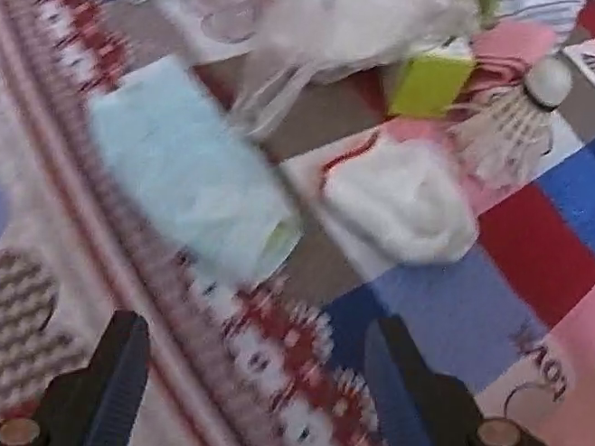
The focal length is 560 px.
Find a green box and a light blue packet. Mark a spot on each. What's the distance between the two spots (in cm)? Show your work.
Green box: at (430, 82), depth ≈ 30.7 cm
Light blue packet: at (186, 172), depth ≈ 25.7 cm
Difference in the image plane ≈ 14.4 cm
Depth difference = 30.7 − 25.7 = 5.0 cm
Straight-line distance = √(difference in the image plane² + depth difference²) = √(14.4² + 5.0²) = 15.2 cm
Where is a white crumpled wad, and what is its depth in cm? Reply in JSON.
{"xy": [403, 204], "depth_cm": 26.1}
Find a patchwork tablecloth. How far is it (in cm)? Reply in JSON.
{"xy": [593, 218], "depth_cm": 32.0}
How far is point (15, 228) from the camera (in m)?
0.247
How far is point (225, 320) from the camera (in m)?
0.244
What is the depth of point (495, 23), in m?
0.338
